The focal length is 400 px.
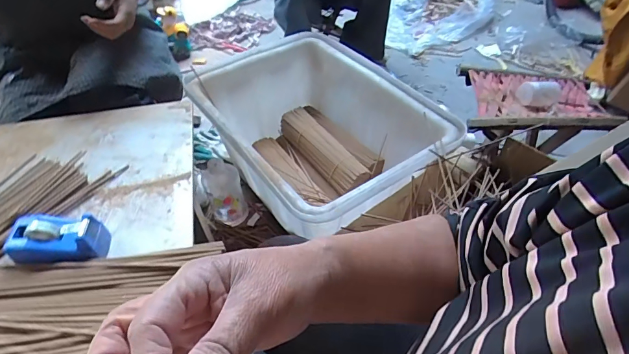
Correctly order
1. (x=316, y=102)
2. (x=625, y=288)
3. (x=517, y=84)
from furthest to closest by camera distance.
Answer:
(x=316, y=102) → (x=517, y=84) → (x=625, y=288)

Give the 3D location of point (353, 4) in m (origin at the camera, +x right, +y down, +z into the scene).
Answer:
(0.132, -0.593, 1.361)

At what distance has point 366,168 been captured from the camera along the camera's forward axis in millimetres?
970

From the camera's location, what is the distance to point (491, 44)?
164.0 centimetres

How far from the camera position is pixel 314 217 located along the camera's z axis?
0.681m

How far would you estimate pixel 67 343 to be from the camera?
40.8 cm

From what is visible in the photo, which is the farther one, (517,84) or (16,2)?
(517,84)

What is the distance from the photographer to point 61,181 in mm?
571

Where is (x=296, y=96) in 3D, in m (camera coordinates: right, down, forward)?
(-0.052, -0.230, 1.135)

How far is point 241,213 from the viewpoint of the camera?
1.030 meters

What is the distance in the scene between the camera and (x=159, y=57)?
92.9 cm

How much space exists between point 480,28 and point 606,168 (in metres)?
1.678

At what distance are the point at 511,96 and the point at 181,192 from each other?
2.547 feet

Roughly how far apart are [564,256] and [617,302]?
4.9 cm

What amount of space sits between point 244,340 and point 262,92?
0.987m

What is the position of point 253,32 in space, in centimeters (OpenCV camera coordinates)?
(-26.6, -63.4, 172.7)

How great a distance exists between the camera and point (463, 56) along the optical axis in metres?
1.564

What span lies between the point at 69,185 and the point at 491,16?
70.31 inches

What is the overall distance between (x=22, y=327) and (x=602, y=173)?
538mm

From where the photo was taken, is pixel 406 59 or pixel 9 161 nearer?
pixel 9 161

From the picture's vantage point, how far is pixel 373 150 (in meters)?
1.032

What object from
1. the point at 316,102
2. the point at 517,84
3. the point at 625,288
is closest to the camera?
the point at 625,288

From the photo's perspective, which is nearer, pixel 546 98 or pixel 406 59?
pixel 546 98
